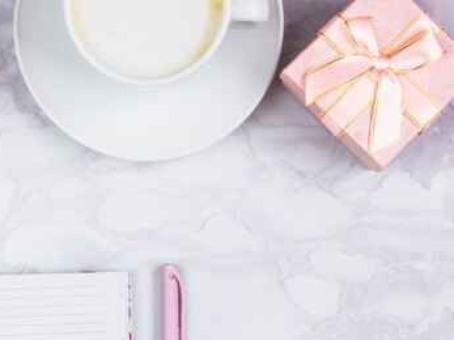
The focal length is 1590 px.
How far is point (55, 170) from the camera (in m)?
0.926
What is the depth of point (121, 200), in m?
0.925
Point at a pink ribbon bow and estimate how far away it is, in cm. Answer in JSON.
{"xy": [382, 76], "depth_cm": 86.2}
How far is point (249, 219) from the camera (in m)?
0.924
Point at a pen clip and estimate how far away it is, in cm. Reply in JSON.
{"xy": [179, 307], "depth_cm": 91.7}
